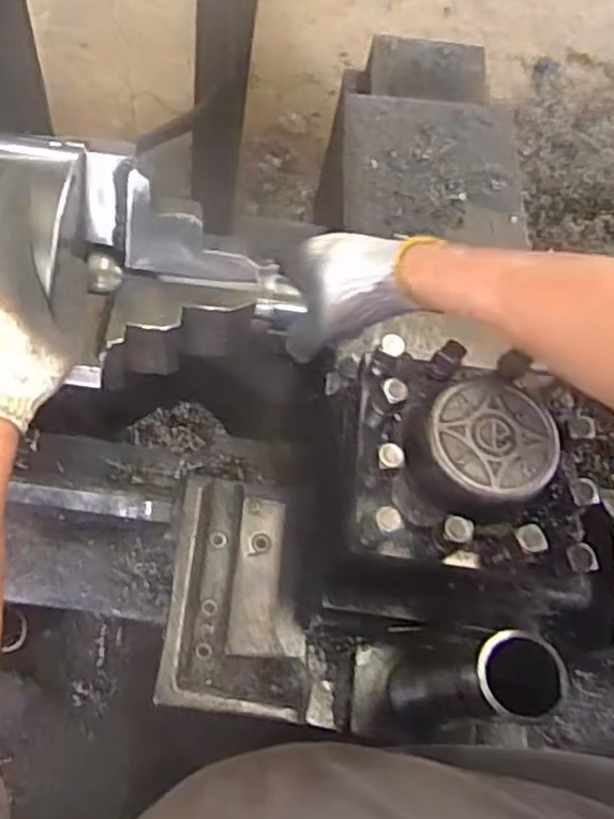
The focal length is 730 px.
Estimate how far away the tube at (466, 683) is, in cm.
50.4
